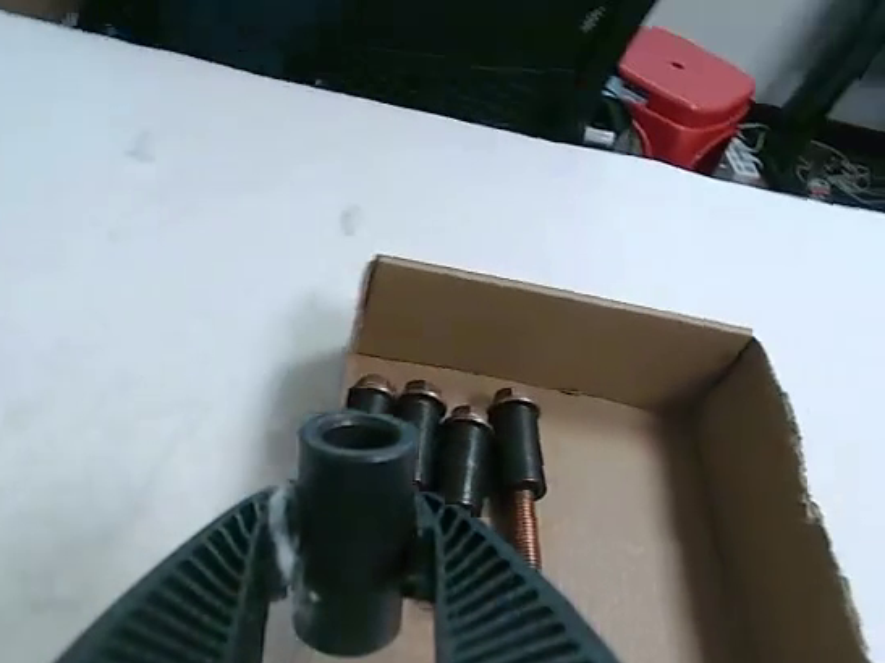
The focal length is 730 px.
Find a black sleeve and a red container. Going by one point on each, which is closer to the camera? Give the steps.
Black sleeve: at (353, 560), depth ~ 12.0 cm
Red container: at (685, 91), depth ~ 132.0 cm
Depths: 12.0 < 132.0
Closer: black sleeve
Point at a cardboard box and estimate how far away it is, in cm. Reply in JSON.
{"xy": [730, 380], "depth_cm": 29.9}
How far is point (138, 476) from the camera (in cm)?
25.7
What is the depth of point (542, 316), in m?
0.289
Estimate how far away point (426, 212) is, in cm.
39.0
